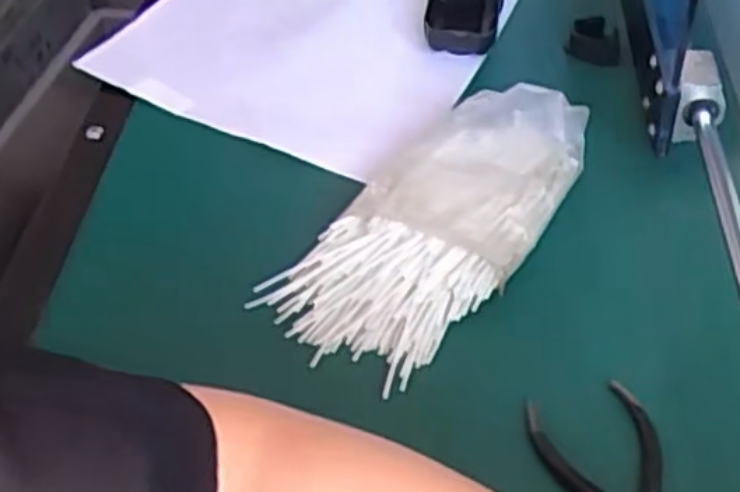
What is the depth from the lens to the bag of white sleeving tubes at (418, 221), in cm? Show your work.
Edges: (567, 98), (310, 365)
True size parallel to the image plane ~ 20.6 cm
Apparent size = sqrt((567 - 310)**2 + (365 - 98)**2) = 371 px
Focal length ~ 870 px
Depth = focal length * true size / apparent size = 870 * 20.6 / 371 = 48.3 cm
